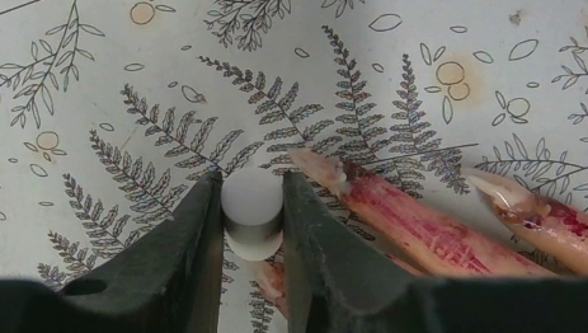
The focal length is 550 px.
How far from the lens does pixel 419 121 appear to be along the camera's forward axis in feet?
0.602

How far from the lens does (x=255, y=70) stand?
184mm

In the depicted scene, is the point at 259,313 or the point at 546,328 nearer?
the point at 546,328

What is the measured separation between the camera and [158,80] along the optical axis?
0.185 m

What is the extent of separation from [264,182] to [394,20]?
0.265 ft

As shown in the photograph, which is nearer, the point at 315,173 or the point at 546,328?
the point at 546,328

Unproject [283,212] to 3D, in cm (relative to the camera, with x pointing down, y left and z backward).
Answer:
(1.1, 0.3, -13.7)

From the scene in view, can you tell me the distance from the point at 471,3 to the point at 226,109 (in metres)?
0.089

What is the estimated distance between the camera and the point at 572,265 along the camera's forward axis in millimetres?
169

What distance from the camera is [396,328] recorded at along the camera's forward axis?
44mm

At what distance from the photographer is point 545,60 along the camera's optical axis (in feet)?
0.596

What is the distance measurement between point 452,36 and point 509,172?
0.157ft

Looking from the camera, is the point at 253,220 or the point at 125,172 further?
the point at 125,172

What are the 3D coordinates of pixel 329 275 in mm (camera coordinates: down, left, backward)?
(16, -5, -83)

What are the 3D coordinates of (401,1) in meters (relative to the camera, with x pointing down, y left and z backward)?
(-0.055, -0.036, -0.182)

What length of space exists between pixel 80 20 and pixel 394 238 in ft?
0.420

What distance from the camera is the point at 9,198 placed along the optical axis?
18.9 centimetres

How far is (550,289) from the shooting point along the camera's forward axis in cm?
3.5

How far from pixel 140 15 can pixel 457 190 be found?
0.122m

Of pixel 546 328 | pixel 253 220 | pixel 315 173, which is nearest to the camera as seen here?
pixel 546 328

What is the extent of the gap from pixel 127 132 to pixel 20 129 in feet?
0.128

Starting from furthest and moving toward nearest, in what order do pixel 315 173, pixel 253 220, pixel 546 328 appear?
1. pixel 315 173
2. pixel 253 220
3. pixel 546 328

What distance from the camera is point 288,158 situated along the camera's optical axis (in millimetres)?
185
